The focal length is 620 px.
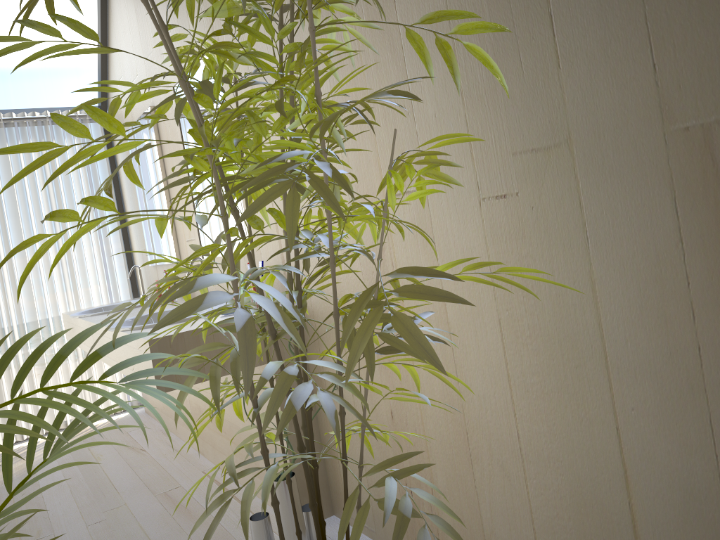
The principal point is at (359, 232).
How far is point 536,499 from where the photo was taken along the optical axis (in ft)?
4.47

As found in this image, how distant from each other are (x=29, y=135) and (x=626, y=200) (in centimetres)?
401

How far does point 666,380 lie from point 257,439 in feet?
5.69

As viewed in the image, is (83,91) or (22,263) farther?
(22,263)

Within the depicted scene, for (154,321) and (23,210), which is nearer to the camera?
(154,321)

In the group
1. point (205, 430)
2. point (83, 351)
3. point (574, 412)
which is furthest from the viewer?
point (83, 351)

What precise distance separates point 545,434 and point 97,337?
223cm

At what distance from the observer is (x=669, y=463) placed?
108 cm

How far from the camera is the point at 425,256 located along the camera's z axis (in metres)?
1.57

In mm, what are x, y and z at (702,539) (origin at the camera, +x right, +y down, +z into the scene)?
(574, 515, 1045)

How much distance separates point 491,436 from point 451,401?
0.47ft

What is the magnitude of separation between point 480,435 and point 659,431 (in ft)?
1.61

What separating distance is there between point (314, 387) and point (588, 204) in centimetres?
138

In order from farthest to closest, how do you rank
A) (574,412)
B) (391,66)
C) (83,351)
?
(83,351) → (391,66) → (574,412)

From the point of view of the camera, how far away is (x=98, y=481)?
119 inches

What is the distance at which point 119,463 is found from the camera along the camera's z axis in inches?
128

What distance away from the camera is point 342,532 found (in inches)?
36.0

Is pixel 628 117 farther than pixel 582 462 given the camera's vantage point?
No

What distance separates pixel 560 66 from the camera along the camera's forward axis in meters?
1.14

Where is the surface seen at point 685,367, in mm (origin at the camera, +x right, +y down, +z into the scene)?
(535, 222, 1025)

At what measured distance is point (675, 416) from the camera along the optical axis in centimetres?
105

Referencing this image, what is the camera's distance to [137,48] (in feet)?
11.5

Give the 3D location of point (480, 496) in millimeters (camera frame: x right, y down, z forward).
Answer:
(296, 648, 1527)
